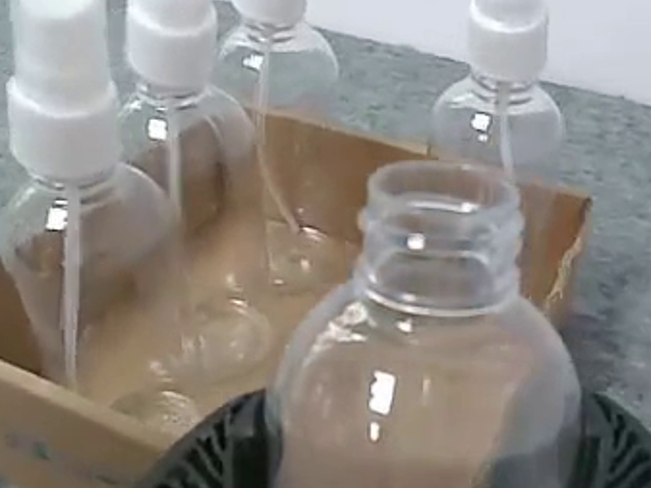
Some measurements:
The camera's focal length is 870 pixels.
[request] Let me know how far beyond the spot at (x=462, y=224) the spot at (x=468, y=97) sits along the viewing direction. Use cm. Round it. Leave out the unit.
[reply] 14
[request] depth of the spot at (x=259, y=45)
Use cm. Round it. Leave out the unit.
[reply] 28
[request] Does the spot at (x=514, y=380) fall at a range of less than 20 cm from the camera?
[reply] yes
